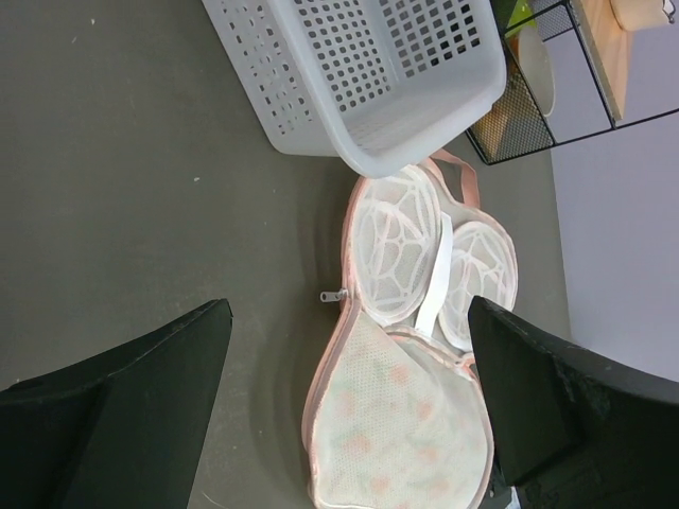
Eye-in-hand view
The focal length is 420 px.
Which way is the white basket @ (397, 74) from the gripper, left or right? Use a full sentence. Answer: From the hand's current position, the white basket @ (397, 74) is to the right.
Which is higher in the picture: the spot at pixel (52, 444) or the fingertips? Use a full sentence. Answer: The fingertips are higher in the picture.
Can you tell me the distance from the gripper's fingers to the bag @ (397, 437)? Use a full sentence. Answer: From the end effector fingertips to the bag @ (397, 437) it is 25 centimetres.
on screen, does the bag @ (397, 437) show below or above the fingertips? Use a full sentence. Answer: In the frame, the bag @ (397, 437) is below the fingertips.
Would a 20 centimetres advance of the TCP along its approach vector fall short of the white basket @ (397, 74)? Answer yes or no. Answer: yes
